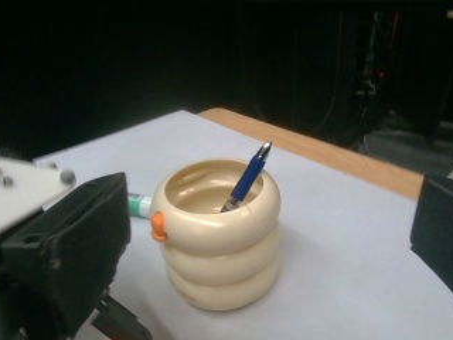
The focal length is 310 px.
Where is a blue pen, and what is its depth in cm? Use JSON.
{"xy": [258, 159], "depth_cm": 24.1}
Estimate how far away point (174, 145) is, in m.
0.53
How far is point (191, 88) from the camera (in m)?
1.38
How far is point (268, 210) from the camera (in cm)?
22.5
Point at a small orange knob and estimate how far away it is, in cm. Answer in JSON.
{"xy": [159, 234], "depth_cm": 22.1}
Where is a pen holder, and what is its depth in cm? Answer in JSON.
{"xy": [220, 247], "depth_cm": 21.2}
